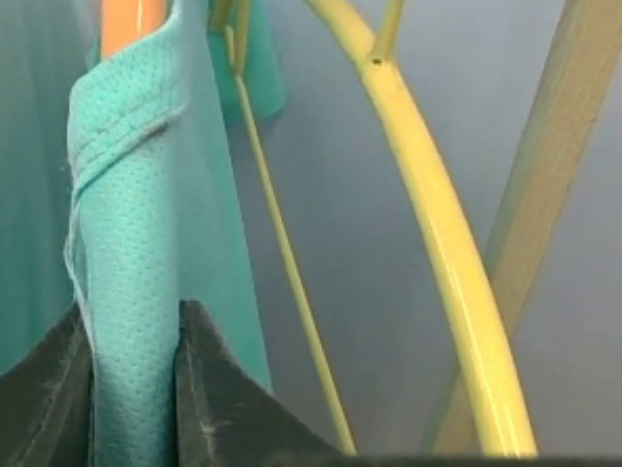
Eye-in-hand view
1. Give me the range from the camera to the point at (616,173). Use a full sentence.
From the lens, the point at (616,173) is about 43.5 cm away.
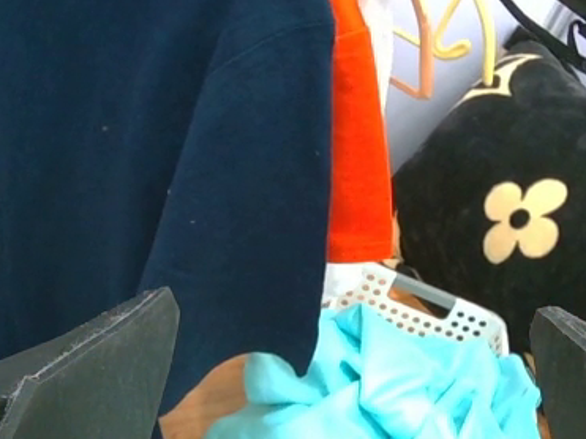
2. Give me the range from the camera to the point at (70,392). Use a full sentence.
From the lens, the point at (70,392) is about 9.9 cm away.
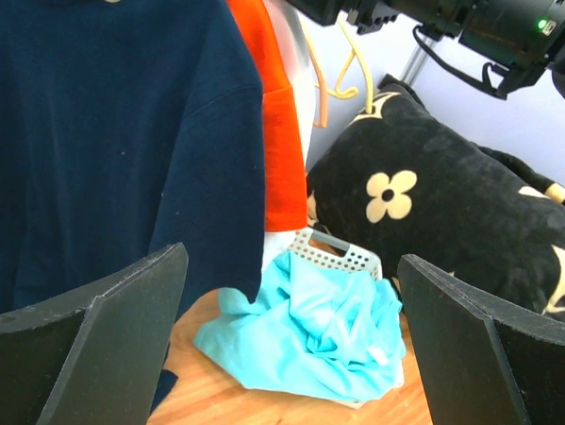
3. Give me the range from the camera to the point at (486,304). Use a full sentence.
From the lens, the point at (486,304) is about 9.0 cm away.
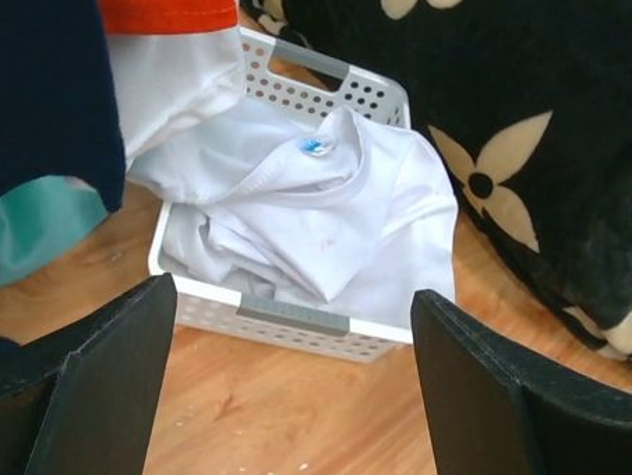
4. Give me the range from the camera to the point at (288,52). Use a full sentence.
From the lens, the point at (288,52) is about 53.6 cm away.
